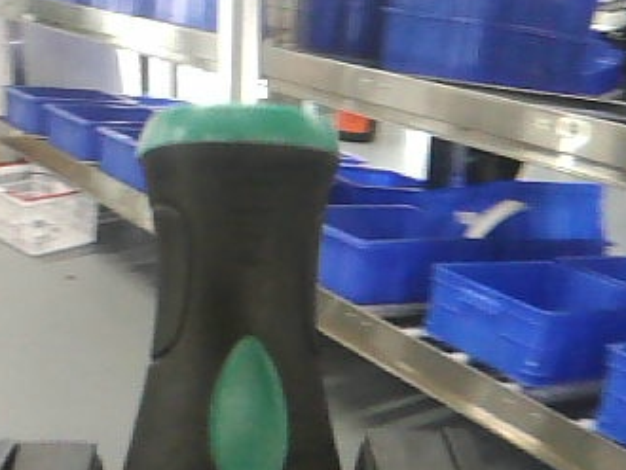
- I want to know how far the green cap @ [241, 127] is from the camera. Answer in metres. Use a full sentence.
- The distance between the lens and the green cap @ [241, 127] is 0.11 m.
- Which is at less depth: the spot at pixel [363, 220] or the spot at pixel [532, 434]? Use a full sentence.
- Between the spot at pixel [363, 220] and the spot at pixel [532, 434], the one that comes first in depth is the spot at pixel [532, 434].
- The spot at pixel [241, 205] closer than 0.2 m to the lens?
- yes
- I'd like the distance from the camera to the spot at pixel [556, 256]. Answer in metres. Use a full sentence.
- The spot at pixel [556, 256] is at a depth of 2.51 m.
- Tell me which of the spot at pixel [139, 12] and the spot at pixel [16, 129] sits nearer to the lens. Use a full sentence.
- Of the spot at pixel [16, 129] and the spot at pixel [139, 12], the one nearer the lens is the spot at pixel [139, 12].
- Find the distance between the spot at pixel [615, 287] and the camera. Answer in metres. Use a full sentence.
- From where the picture was taken, the spot at pixel [615, 287] is about 2.16 m away.
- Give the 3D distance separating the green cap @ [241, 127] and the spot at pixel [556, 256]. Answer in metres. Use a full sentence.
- From the green cap @ [241, 127] to the spot at pixel [556, 256] it is 2.49 m.
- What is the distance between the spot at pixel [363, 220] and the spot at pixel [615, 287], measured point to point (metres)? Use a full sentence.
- The straight-line distance between the spot at pixel [363, 220] and the spot at pixel [615, 287] is 0.68 m.
